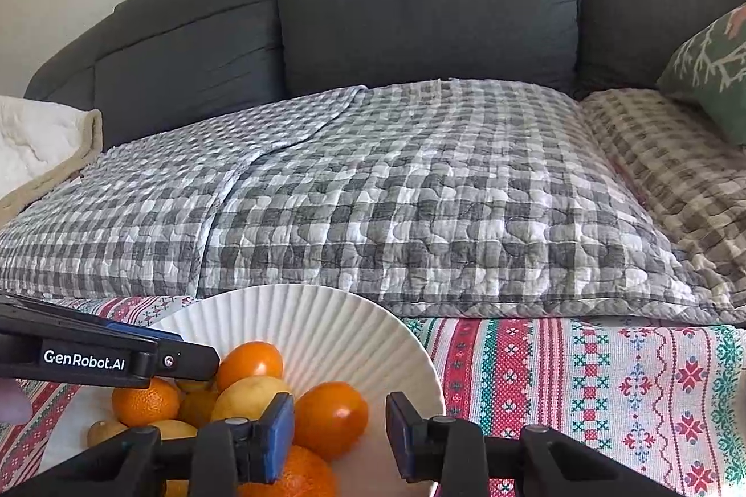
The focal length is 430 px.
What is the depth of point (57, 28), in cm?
101.9
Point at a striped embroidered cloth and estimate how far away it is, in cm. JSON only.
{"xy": [659, 398], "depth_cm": 16.0}
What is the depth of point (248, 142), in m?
0.50
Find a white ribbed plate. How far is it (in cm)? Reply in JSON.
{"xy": [329, 334], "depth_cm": 22.5}
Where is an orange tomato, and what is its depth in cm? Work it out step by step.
Location: (256, 357)
Edge pixels: (217, 371), (280, 356)
Size in pixels = sqrt((280 - 217)^2 + (371 - 356)^2) = 65 px
Real size: about 3.4 cm
Depth = focal length * real size / size in pixels = 430 * 3.4 / 65 = 22.5 cm
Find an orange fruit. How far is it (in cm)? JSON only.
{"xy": [155, 403], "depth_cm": 19.6}
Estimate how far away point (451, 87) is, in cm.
55.2
